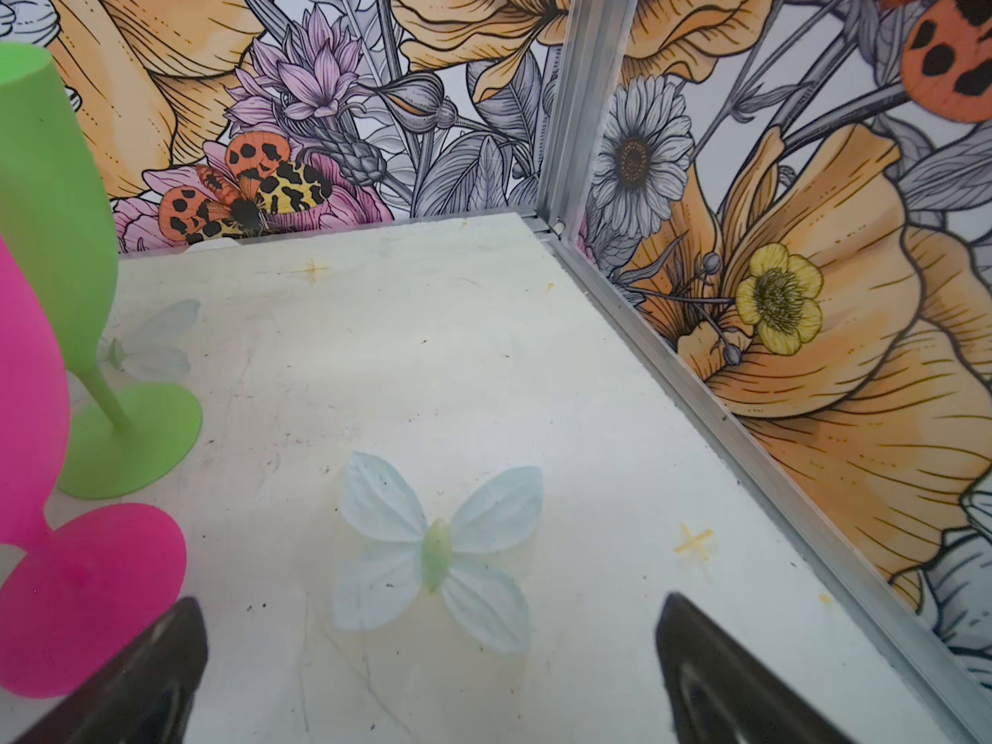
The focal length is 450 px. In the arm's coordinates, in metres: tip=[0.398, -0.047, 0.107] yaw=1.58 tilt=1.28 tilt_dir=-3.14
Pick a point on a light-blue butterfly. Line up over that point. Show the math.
Light-blue butterfly: at (417, 556)
Going straight down, the gripper lands at: (421, 732)
Gap right in the image ≈ -0.001 m
Gap up in the image ≈ 0.062 m
Image right, in the arm's axes = (cos(yaw), sin(yaw)) = (cos(1.58), sin(1.58)) = (-0.009, 1.000)
Image up, in the arm's axes = (-sin(yaw), cos(yaw)) = (-1.000, -0.009)
Move = gap right × image right + gap up × image up = -0.001 × (-0.009, 1.000) + 0.062 × (-1.000, -0.009) = (-0.062, -0.002) m
Target = tip + move = (0.398, -0.047) + (-0.062, -0.002) = (0.336, -0.049) m
Distance to move = √((-0.062)² + (-0.002)²) = 0.062 m
Already lined up (within 0.02 m)? 0.062 ≥ 0.02, so no
